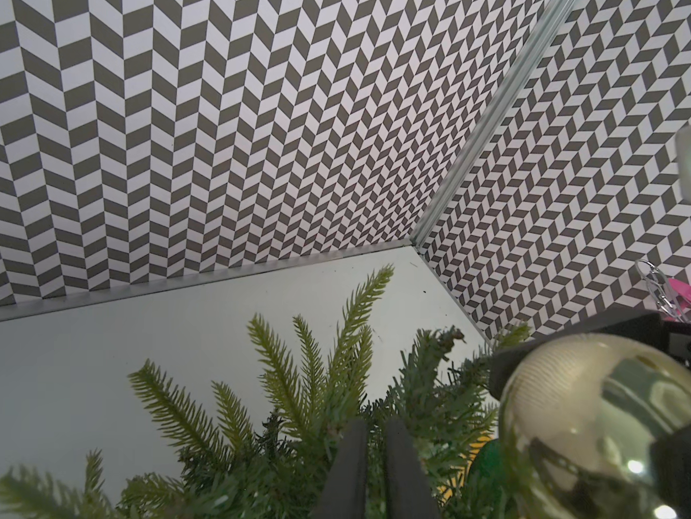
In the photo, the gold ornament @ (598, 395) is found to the right of the gripper.
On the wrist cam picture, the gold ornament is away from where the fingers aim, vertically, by 0.02 m up.
